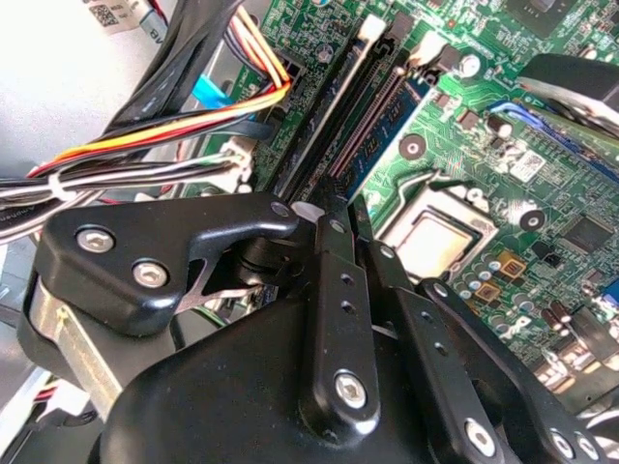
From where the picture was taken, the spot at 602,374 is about 22 cm away.
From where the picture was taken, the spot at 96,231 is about 8 cm away.
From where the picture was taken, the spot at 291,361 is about 7 cm away.
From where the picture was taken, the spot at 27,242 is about 18 cm away.
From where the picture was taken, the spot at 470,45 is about 15 cm away.
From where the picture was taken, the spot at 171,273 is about 8 cm away.
